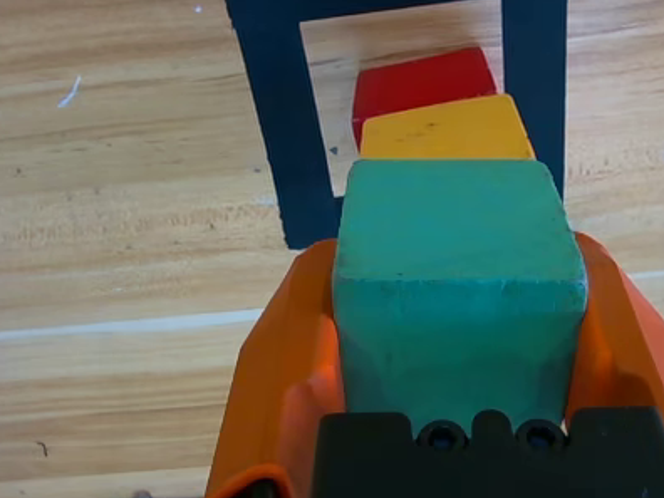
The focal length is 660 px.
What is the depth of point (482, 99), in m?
0.16
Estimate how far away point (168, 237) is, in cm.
24.5
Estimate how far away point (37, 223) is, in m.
0.24
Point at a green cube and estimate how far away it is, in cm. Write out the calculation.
Location: (453, 287)
Opposite edges: (334, 295), (586, 295)
Size in the image = 586 - 334 = 252 px
True size ≈ 4.1 cm
Distance = focal length · true size / size in the image = 660 · 4.1 / 252 = 10.7 cm
